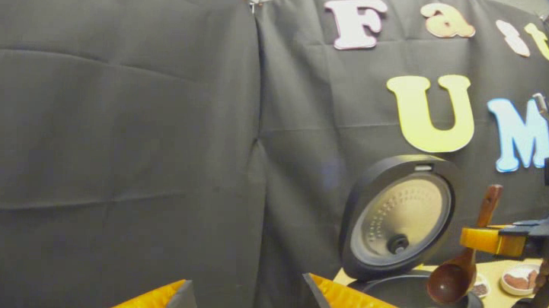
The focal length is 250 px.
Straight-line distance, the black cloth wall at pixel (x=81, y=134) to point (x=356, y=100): 924 mm.
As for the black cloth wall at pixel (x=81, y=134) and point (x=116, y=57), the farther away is point (x=116, y=57).
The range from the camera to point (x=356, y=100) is 900 mm.
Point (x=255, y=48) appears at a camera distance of 1080 mm.
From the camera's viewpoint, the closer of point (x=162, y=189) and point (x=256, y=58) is point (x=162, y=189).
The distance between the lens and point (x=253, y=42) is 1076 mm.
